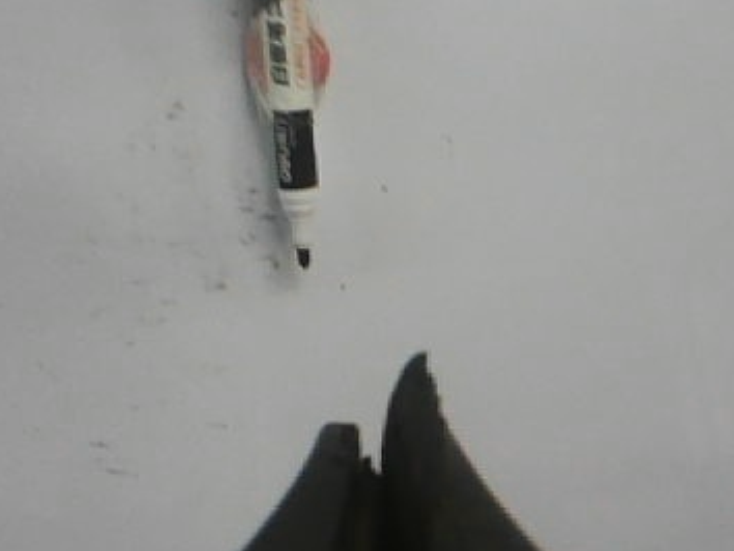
How far does the spot at <720, 404> lie from the point of view of this shot? I need it in cm. Answer in JSON.
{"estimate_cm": 42}

How far does the spot at <674, 150> lie from the point of view of this shot? I need it in cm. Answer in JSON.
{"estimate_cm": 38}

How far does the spot at <32, 251> lie from the point of view of this shot? I need it in cm. Answer in JSON.
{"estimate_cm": 39}

How far does the spot at <243, 471> lie from the point of view of this shot? I need it in cm. Answer in JSON.
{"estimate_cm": 42}

How far does the spot at <706, 222> lie from the point of view of this shot? I need it in cm. Answer in JSON.
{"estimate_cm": 39}

